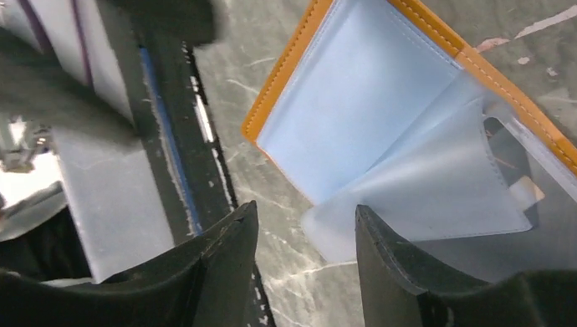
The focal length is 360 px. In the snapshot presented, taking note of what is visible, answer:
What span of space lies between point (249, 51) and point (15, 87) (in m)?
0.156

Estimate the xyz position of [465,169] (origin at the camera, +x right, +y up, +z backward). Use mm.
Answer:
(60, -2, -119)

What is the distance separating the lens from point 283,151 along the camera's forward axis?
17.9 cm

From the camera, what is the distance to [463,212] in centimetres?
12.5

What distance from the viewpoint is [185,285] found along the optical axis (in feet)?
0.239

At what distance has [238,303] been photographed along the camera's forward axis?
0.116 meters

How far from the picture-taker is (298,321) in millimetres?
241

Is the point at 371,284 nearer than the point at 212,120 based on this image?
Yes

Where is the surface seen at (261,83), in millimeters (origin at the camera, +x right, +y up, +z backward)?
(-15, 46, -212)

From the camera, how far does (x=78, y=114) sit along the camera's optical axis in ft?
0.228

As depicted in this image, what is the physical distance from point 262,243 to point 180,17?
19.1cm

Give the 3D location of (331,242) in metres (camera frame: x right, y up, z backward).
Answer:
(0.021, -0.039, -0.177)

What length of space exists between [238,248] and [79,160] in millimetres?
520

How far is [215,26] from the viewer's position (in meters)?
0.081

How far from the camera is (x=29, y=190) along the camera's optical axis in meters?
0.970

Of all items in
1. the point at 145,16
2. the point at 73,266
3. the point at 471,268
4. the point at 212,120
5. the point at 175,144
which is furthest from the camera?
the point at 73,266

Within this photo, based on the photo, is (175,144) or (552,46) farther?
(175,144)

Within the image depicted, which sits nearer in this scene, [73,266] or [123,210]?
[123,210]

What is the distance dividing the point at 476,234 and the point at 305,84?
0.295 feet

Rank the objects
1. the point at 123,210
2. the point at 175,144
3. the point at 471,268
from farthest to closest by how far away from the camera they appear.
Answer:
the point at 123,210 → the point at 175,144 → the point at 471,268

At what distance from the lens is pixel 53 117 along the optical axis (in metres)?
0.072

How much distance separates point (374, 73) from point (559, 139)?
0.065 m

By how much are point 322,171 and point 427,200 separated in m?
0.053
